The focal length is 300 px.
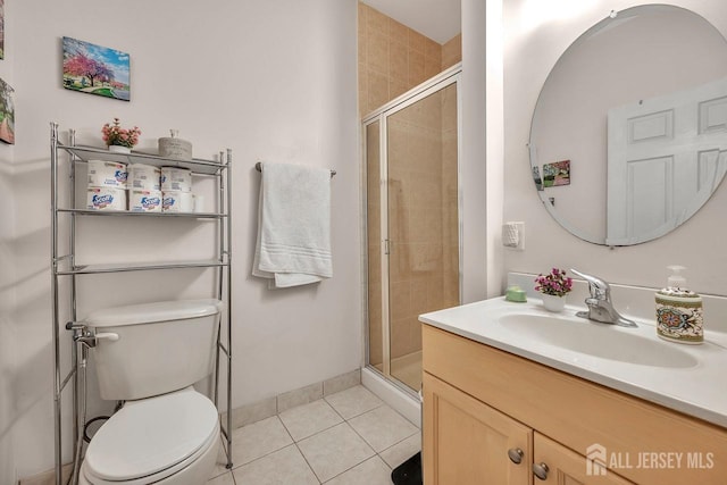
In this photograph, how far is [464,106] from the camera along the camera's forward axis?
4.51 ft

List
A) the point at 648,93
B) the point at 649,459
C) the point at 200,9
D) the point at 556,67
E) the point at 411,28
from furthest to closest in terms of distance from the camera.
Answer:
the point at 411,28, the point at 200,9, the point at 556,67, the point at 648,93, the point at 649,459

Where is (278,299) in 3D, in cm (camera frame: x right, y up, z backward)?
(-48, -33, -173)

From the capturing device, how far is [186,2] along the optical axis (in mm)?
1450

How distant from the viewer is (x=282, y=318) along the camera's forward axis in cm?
174

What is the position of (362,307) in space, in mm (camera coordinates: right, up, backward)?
(-4, -440, -2053)

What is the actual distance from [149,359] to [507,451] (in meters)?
1.26

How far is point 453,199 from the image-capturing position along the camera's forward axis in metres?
1.57

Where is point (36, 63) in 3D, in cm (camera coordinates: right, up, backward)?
(-127, 70, -117)

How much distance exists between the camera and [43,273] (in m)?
1.19

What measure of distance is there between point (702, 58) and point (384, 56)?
67.0 inches

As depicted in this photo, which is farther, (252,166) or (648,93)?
(252,166)

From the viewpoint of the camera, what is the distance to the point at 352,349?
2.01m

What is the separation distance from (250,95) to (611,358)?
74.5 inches

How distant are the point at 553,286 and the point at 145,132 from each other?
180 cm

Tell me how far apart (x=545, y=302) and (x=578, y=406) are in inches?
19.5

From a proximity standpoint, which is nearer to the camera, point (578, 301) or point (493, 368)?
point (493, 368)

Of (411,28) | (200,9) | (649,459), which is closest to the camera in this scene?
(649,459)

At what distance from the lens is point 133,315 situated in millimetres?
1154

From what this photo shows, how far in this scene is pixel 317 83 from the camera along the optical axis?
6.05 ft

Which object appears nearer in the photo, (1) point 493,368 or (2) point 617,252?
(1) point 493,368

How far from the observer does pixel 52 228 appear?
1.09m

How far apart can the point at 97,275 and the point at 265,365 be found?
893 mm
